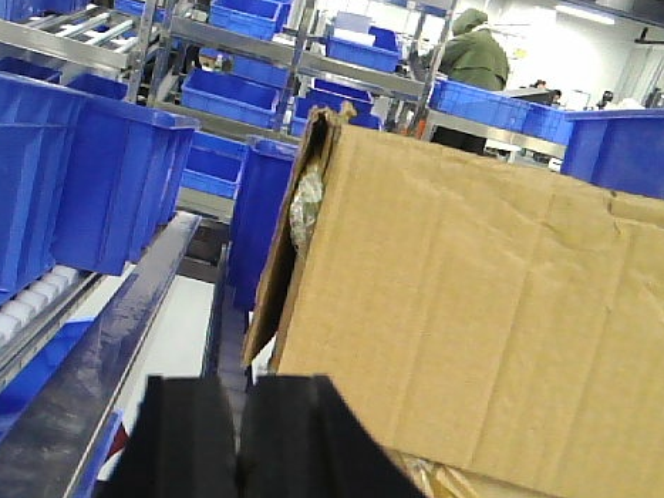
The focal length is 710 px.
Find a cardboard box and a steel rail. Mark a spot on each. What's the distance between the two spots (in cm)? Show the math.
Cardboard box: at (479, 330), depth ≈ 35.0 cm
Steel rail: at (81, 401), depth ≈ 35.2 cm
Difference across the image ≈ 19.9 cm
Depth difference = 35.2 − 35.0 = 0.2 cm
Total distance = √(difference across the image² + depth difference²) = √(19.9² + 0.2²) = 19.9 cm
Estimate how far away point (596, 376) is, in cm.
34.4
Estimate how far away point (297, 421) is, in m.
0.101
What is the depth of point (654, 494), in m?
0.345
